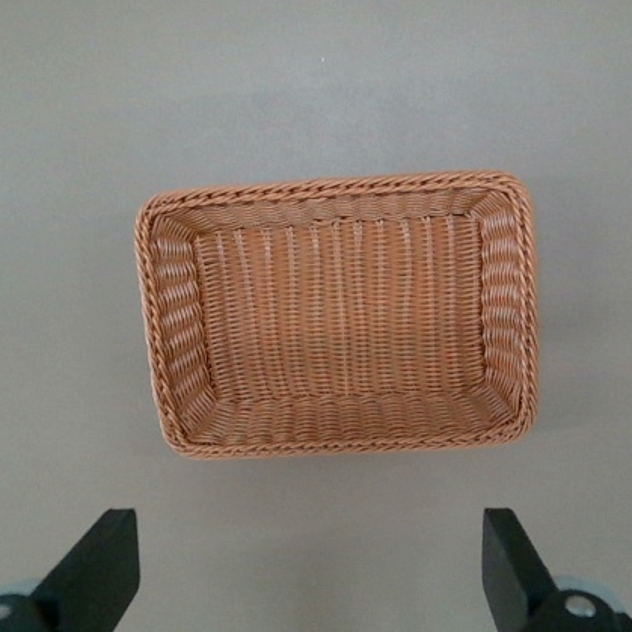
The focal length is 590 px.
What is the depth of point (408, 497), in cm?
59.4
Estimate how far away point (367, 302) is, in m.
0.568
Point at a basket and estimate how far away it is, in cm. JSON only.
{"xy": [332, 316], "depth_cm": 57.1}
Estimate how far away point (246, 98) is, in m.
0.541
